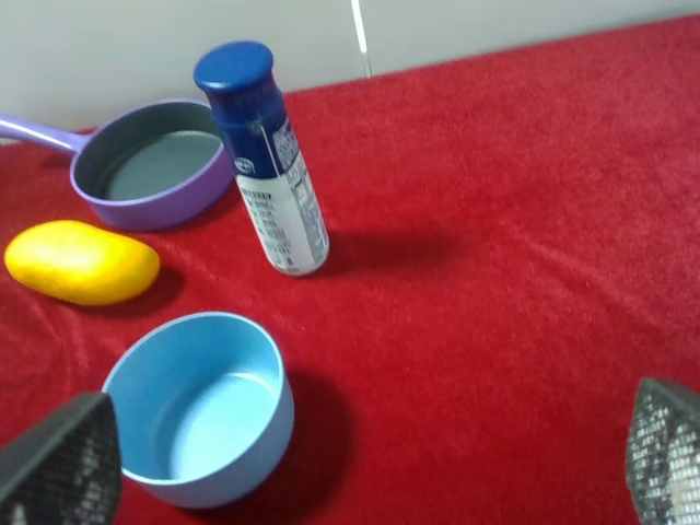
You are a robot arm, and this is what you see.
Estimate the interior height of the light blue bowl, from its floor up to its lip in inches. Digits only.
2.1
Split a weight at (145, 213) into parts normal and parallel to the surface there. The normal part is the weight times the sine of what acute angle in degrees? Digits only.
5
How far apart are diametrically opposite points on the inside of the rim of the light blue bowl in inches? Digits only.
4.3
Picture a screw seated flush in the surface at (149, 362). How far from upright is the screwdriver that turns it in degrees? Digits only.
80
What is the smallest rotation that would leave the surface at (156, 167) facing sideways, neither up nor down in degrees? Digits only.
89
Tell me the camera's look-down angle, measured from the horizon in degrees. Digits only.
47
